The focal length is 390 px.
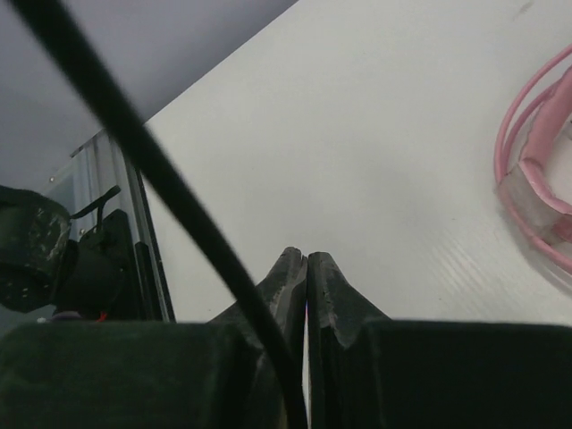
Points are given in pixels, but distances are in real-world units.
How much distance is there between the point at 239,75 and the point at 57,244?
11.68 inches

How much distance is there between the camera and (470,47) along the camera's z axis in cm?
34.3

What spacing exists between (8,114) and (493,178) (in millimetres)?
601

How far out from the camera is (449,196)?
11.34 inches

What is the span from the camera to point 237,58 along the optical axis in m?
0.529

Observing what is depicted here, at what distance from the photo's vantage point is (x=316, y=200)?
0.349 meters

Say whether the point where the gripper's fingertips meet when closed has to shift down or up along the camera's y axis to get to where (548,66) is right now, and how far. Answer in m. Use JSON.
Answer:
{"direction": "up", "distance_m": 0.119}

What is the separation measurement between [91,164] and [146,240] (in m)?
0.214

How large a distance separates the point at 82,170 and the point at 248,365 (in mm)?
617

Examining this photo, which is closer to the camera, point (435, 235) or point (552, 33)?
point (435, 235)

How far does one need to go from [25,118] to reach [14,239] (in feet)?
1.049

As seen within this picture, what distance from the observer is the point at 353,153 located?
354 millimetres

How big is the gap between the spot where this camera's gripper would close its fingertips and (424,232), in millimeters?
166

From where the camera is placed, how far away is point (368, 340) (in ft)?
0.125

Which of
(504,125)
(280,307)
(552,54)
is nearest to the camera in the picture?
(280,307)

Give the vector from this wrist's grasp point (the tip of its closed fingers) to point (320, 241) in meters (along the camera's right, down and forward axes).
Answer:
(0.021, 0.006, 0.177)

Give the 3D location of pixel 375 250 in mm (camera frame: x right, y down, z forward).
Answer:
(71, 28, 298)

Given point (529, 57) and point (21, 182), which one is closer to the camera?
point (529, 57)

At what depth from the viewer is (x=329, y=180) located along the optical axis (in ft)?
1.156

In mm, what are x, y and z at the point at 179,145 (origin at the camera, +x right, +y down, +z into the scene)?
(-134, -88, 499)

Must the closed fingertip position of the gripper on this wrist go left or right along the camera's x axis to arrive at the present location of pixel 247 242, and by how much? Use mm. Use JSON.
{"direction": "left", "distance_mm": 44}

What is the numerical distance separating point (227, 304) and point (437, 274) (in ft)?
0.595

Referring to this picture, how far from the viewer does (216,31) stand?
0.562m

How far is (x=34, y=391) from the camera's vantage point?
3.2cm

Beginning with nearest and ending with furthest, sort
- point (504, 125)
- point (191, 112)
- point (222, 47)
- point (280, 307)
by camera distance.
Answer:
point (280, 307), point (504, 125), point (191, 112), point (222, 47)

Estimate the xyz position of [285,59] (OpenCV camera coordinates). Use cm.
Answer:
(0.0, -19.1, 47.4)

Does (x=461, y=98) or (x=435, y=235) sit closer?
(x=435, y=235)
